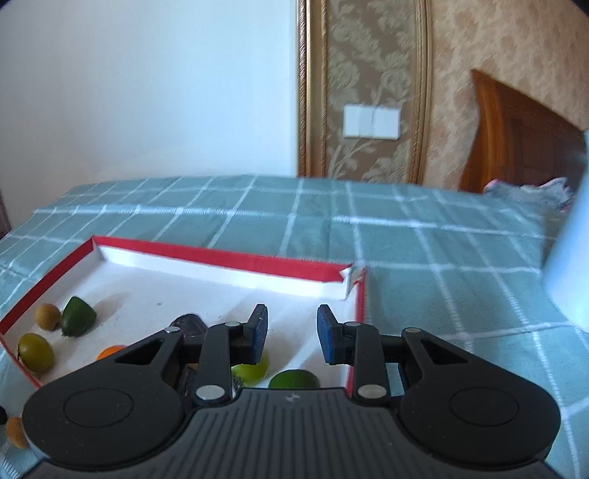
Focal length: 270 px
1. Estimate depth: the spot at pixel (412, 398). Answer in a sentence.
The distance between the camera and the spot at pixel (412, 398) comes out to 51 millimetres.
2. What distance separates the spot at pixel (438, 47) from the camera? Answer in a sentence.
The depth of the spot at pixel (438, 47) is 632 millimetres.
3. How much distance separates the camera from the spot at pixel (275, 356)? Answer in a sentence.
The photo places the spot at pixel (275, 356) at a depth of 194 millimetres.
4. distance camera the spot at pixel (159, 143)
Answer in a sentence.
From the viewpoint of this photo, the spot at pixel (159, 143) is 721 millimetres away.
5. Please tell me the depth of the spot at pixel (214, 126) as seen from the camera. Answer in a sentence.
The depth at the spot at pixel (214, 126) is 729 millimetres.
6. How far is the spot at pixel (356, 133) from me, looking through this camera? Answer in a sentence.
From where the picture was taken, the spot at pixel (356, 133) is about 714 millimetres away.
